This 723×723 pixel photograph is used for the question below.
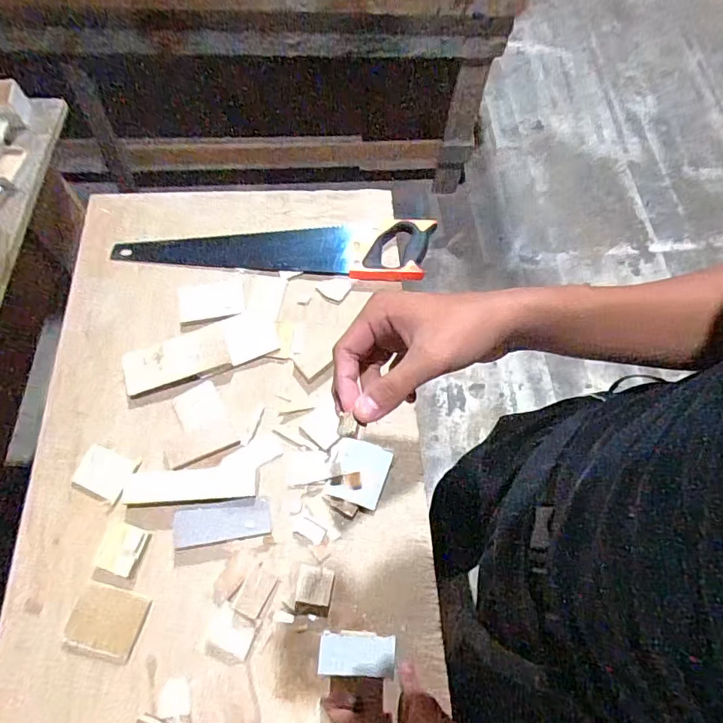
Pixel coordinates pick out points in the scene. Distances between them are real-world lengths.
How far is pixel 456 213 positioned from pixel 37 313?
4.400 ft

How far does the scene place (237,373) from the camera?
0.710 meters

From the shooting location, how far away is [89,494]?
2.067ft

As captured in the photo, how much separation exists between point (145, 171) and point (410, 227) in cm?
127.1

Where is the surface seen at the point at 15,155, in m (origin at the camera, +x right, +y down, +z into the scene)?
(-0.572, -0.340, 0.809)

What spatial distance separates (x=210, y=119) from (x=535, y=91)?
1.328 metres

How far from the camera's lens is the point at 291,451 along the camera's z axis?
67.0cm

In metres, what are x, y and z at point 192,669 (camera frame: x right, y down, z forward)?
(-0.193, 0.351, 0.559)

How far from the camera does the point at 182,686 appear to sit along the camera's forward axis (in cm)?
55.1

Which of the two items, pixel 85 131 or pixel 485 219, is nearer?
pixel 85 131

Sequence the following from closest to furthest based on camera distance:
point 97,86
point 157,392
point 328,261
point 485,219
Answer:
point 157,392
point 328,261
point 97,86
point 485,219

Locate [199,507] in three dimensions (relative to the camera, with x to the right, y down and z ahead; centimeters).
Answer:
(-20.7, 18.7, 62.6)

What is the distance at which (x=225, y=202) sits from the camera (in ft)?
2.772

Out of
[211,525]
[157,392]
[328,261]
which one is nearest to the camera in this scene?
[211,525]

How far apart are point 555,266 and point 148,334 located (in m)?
1.445

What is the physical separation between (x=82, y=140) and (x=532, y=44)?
179.3cm

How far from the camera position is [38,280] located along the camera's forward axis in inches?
38.46

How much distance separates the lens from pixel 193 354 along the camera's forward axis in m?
0.706

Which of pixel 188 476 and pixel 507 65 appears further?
pixel 507 65

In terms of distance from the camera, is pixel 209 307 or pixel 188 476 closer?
pixel 188 476

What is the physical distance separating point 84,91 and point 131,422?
3.881 feet

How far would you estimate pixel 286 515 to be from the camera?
24.88 inches

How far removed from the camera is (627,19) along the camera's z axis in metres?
2.239
